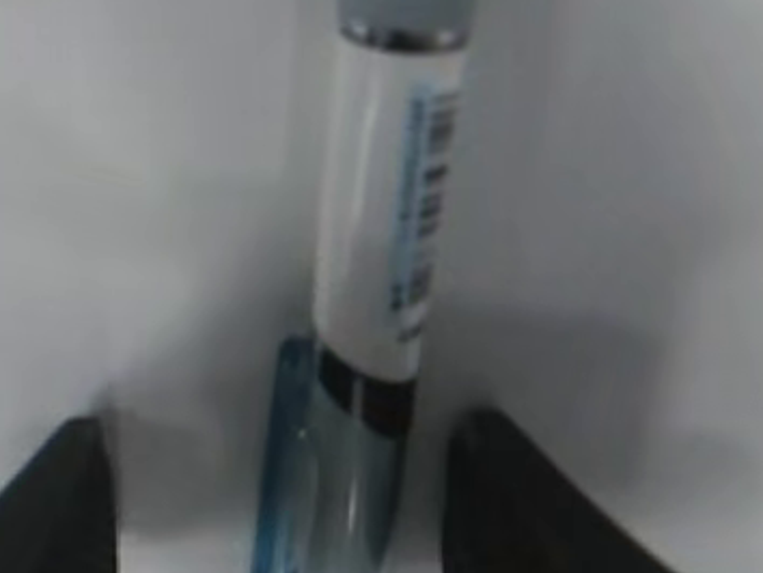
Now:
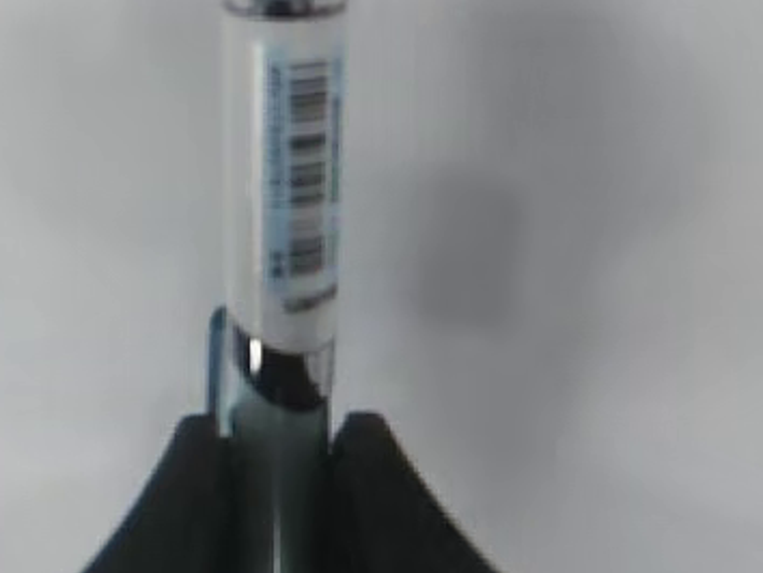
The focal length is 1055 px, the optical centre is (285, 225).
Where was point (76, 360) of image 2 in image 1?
hidden
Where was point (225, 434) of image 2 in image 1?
on the gripper
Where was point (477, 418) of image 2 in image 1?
hidden
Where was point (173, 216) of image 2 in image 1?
[149, 363]
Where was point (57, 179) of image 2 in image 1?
[12, 331]
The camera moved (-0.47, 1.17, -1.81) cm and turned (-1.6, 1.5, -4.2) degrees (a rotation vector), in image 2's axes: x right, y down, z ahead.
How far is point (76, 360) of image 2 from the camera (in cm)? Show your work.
In image 1: hidden, so can't triangulate
Estimated depth ≈ 14.6 cm
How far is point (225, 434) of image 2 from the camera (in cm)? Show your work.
In image 1: it moves with the camera, so can't triangulate
Estimated depth ≈ 10.7 cm
